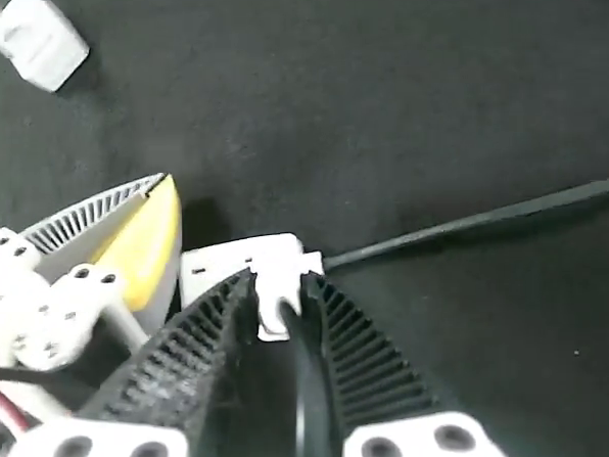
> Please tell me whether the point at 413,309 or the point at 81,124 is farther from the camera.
The point at 81,124
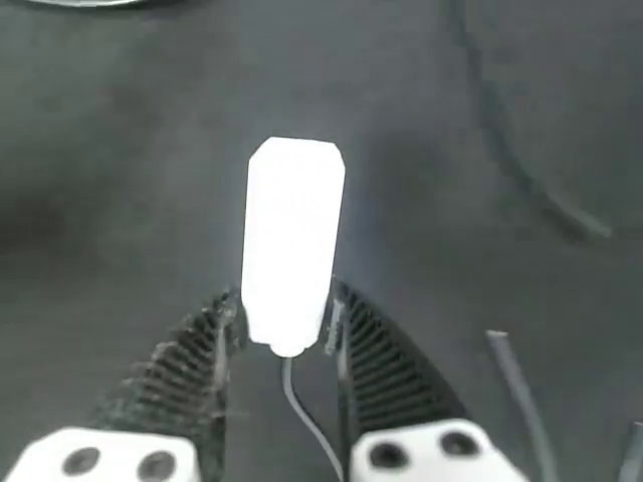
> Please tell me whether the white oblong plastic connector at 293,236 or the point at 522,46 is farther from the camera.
The point at 522,46
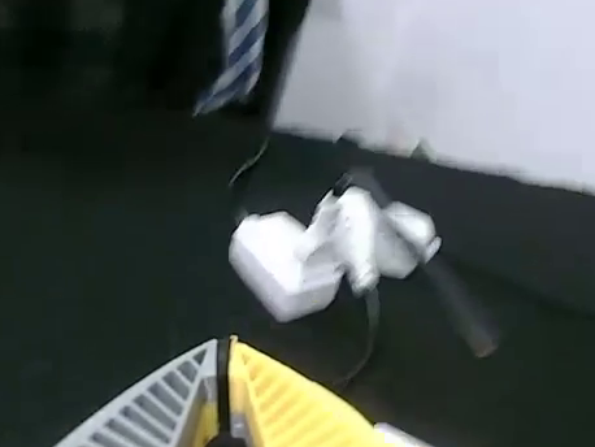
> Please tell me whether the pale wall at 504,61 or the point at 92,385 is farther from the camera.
The pale wall at 504,61
